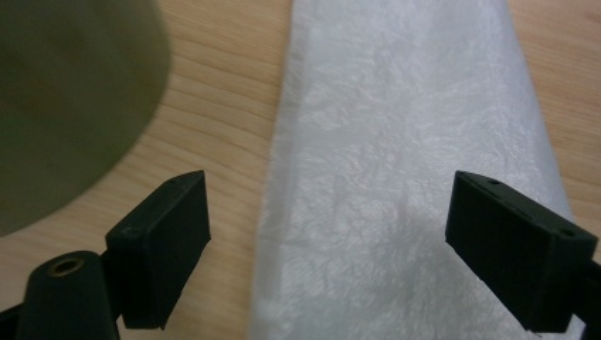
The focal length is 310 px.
1. Which is closer to the camera if you compare the white towel at pixel (404, 162) and pixel (46, 268)?
Pixel (46, 268).
2. what depth is pixel (399, 245) at
11.1 cm.
3. how much farther is pixel (196, 44) compared to pixel (247, 204)
3.6 cm.
4. How far does the camera sit from pixel (461, 186)?
8.5 cm.
5. Does pixel (349, 153) appear deeper in the image than pixel (55, 60)? Answer yes or no.
Yes.
6. In the actual world, the white towel at pixel (404, 162) is how far from pixel (46, 268)?
11.4 cm.
